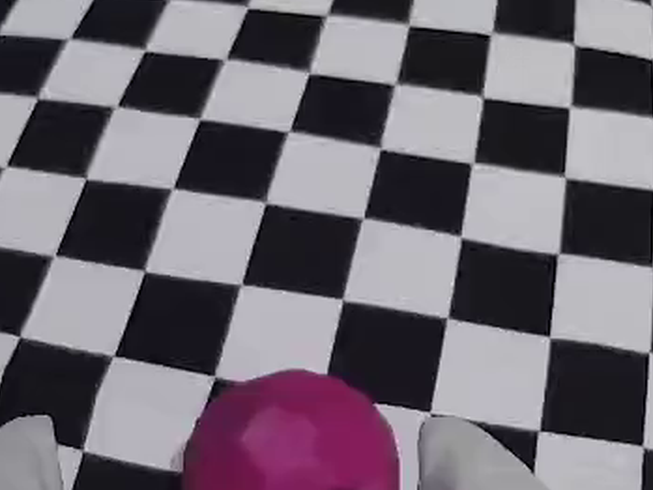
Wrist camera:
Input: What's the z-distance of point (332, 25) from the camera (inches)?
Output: 9.6 in
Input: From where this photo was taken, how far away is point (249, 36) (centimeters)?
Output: 24.3 cm
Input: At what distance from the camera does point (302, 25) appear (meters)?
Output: 0.245 m
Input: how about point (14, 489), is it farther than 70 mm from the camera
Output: yes
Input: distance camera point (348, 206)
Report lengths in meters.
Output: 0.212 m
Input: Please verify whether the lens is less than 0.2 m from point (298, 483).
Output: yes
